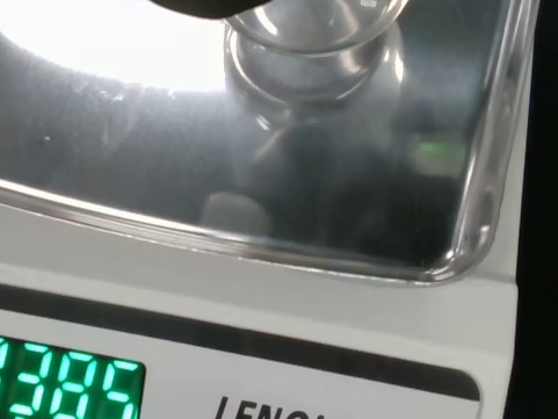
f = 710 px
1. Camera-to-balance located at column 363, row 329 range? Measure in centimeters. Just the number.
16.1
2. Work out how far the spot at pixel column 272, row 323 is from the balance located at column 363, row 329. Measure in centimeters. Just the number.
2.1
3. Estimate the distance between the camera and the spot at pixel column 71, row 257. Measure in centimeters. Just the number.
17.0
4. So how far is the spot at pixel column 447, row 403 from the spot at pixel column 33, row 179? Measure in centimeters. Just the number.
10.6
